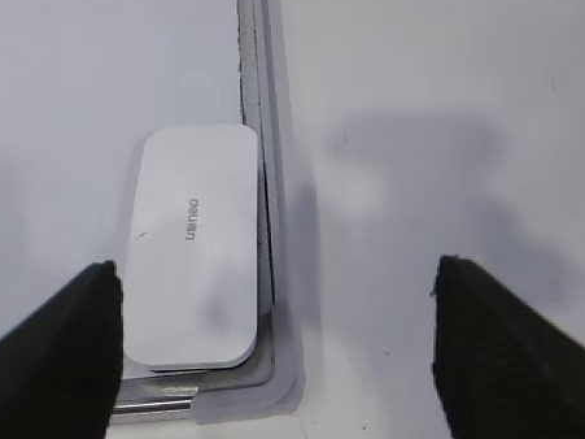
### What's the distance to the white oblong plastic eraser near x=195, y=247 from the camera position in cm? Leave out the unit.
30.9

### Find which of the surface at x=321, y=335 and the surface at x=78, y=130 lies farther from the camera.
surface at x=78, y=130

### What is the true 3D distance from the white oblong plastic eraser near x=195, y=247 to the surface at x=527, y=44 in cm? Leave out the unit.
28.2

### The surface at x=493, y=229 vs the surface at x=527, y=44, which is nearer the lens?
surface at x=493, y=229

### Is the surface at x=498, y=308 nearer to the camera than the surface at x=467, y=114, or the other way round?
surface at x=498, y=308

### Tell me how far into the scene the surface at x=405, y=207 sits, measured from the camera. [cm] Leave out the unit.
37.0

